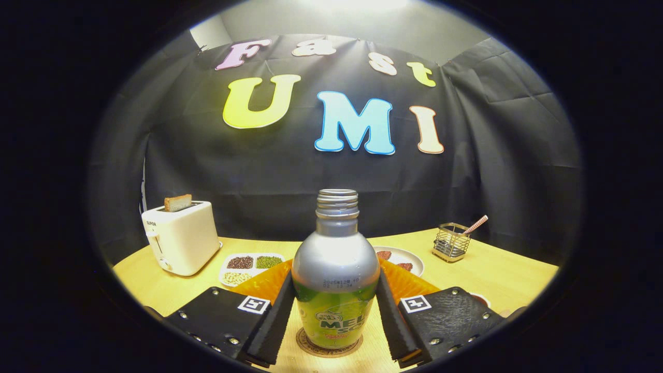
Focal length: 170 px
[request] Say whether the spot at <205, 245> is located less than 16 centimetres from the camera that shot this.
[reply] no
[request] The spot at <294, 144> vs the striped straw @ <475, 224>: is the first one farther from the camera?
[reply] yes
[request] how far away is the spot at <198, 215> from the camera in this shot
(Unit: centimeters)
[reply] 27.2 centimetres
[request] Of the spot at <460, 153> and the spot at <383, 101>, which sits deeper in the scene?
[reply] the spot at <460, 153>
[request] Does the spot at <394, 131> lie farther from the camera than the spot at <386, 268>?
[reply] yes
